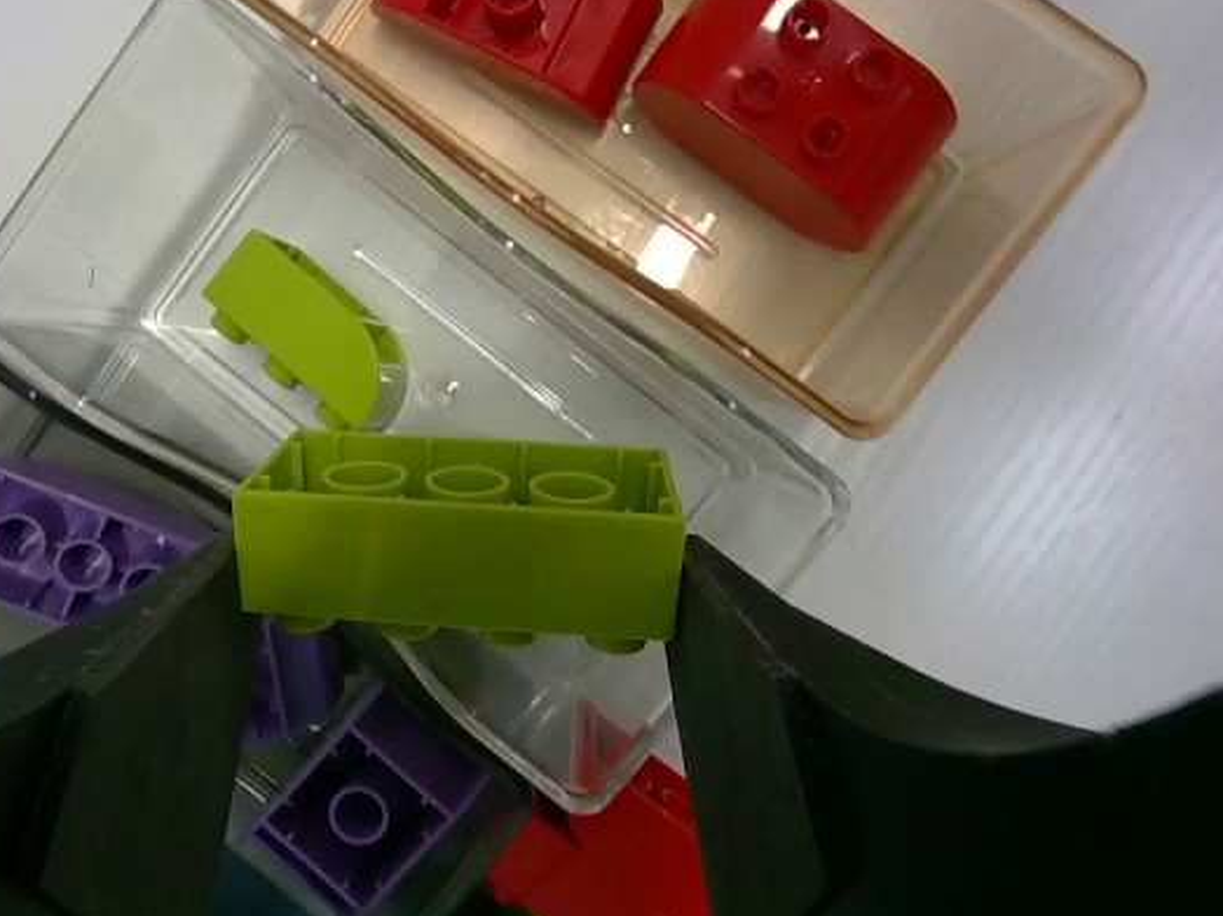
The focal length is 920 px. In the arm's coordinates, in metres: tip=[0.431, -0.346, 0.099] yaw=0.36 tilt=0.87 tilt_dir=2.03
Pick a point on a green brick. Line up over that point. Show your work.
Green brick: pixel (518, 542)
Spot straight below the gripper: (461, 553)
Gap right in the image ~ 0.011 m
Gap up in the image ~ 0.003 m
Image right, in the arm's axes = (cos(yaw), sin(yaw)) = (cos(0.36), sin(0.36)) = (0.936, 0.352)
Image up, in the arm's axes = (-sin(yaw), cos(yaw)) = (-0.352, 0.936)
Move = gap right * image right + gap up * image up = 0.011 * (0.936, 0.352) + 0.003 * (-0.352, 0.936) = (0.009, 0.007) m
Goal = tip + move = (0.431, -0.346) + (0.009, 0.007) = (0.440, -0.339) m
Distance to move = sqrt(0.009**2 + 0.007**2) = 0.011 m
Lined up before the move (within 0.02 m)? 0.011 < 0.02, so yes
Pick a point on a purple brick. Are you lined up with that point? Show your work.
Purple brick: pixel (383, 790)
Spot straight below the gripper: (461, 553)
Gap right in the image ~ -0.025 m
Gap up in the image ~ -0.058 m
Image right, in the arm's axes = (cos(yaw), sin(yaw)) = (cos(0.36), sin(0.36)) = (0.936, 0.352)
Image up, in the arm's axes = (-sin(yaw), cos(yaw)) = (-0.352, 0.936)
Move = gap right * image right + gap up * image up = -0.025 * (0.936, 0.352) + (-0.058) * (-0.352, 0.936) = (-0.003, -0.063) m
Goal = tip + move = (0.431, -0.346) + (-0.003, -0.063) = (0.428, -0.409) m
Distance to move = sqrt((-0.003)**2 + (-0.063)**2) = 0.063 m
Lined up (within 0.02 m)? 0.063 >= 0.02, so no
